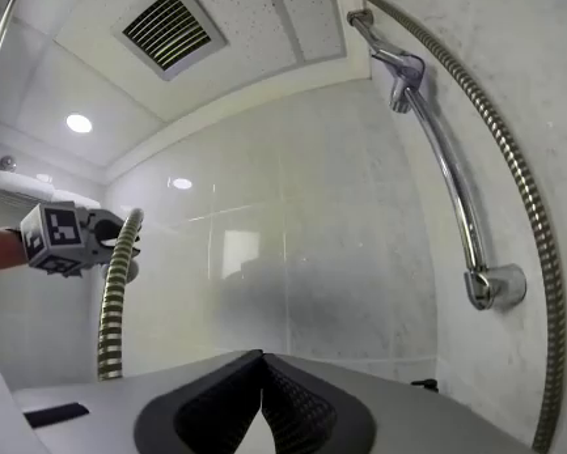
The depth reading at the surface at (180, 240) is 614 mm.
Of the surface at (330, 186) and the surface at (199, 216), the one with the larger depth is the surface at (199, 216).
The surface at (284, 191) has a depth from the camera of 535 mm.
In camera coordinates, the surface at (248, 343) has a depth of 446 mm.
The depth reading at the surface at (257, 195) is 561 mm.
